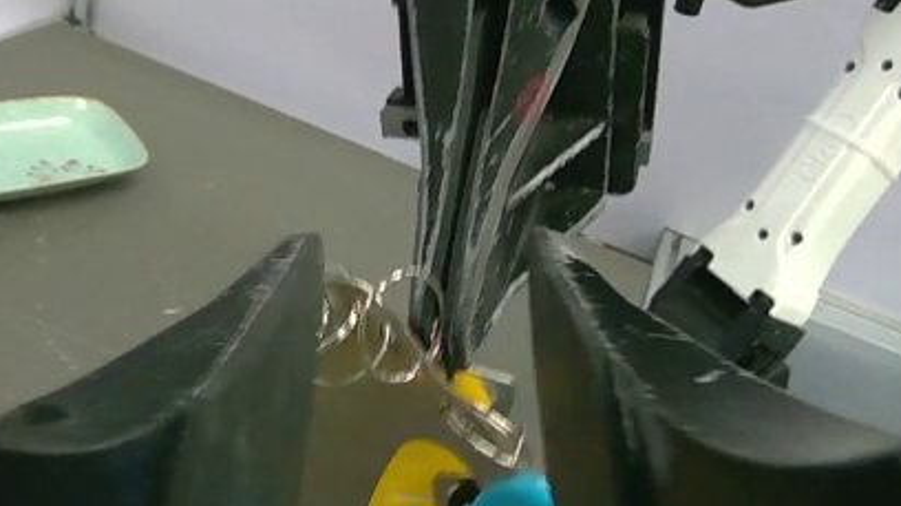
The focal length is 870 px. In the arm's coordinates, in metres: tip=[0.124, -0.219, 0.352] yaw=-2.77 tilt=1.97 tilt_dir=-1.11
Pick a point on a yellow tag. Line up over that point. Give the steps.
Yellow tag: pixel (400, 504)
Where the gripper would land: (364, 478)
Error right in the picture: about 0.009 m
Error up in the picture: about 0.002 m
Picture right, in the arm's axes = (cos(yaw), sin(yaw)) = (cos(-2.77), sin(-2.77)) = (-0.932, -0.363)
Picture up, in the arm's axes = (-sin(yaw), cos(yaw)) = (0.363, -0.932)
Move = error right * picture right + error up * picture up = 0.009 * (-0.932, -0.363) + 0.002 * (0.363, -0.932) = (-0.008, -0.005) m
New position = tip + move = (0.124, -0.219) + (-0.008, -0.005) = (0.116, -0.224) m
Length of the move = sqrt((-0.008)^2 + (-0.005)^2) = 0.009 m
Already lined up (within 0.02 m)? 0.009 < 0.02, so yes
